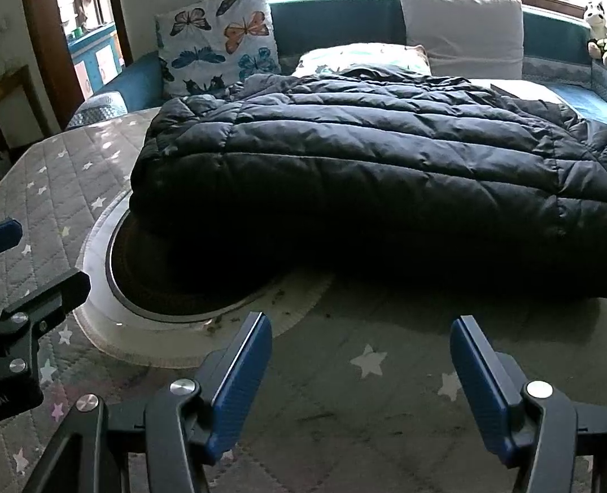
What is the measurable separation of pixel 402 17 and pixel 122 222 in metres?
1.610

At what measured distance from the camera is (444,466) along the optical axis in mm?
164

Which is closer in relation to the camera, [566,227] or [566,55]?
[566,227]

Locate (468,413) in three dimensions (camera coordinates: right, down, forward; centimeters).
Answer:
(10.0, 10.8, 18.3)

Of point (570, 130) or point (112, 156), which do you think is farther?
point (112, 156)

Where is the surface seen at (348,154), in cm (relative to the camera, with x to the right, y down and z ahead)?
(3.1, -6.5, 23.7)

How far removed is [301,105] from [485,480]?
33.3 centimetres

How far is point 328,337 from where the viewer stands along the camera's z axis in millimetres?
240

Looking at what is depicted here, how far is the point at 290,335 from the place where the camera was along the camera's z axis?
0.808ft

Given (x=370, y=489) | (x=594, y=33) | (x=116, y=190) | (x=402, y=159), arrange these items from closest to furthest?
(x=370, y=489) → (x=402, y=159) → (x=116, y=190) → (x=594, y=33)

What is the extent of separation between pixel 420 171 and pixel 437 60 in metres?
1.535

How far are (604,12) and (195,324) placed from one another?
2575mm

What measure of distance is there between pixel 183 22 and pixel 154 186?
166.5cm

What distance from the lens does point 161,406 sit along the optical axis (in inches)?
2.88

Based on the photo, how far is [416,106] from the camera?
28.8 centimetres

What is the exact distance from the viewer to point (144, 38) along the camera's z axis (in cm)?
163.8

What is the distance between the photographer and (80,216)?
0.403 metres

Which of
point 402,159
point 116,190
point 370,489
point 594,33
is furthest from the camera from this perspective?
point 594,33

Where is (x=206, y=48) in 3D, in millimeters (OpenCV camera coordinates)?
(-520, -963, 1484)

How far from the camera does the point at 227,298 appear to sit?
282 mm

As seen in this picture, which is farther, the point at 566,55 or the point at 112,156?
the point at 566,55

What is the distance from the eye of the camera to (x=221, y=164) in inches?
10.23

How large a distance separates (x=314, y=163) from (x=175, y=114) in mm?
181
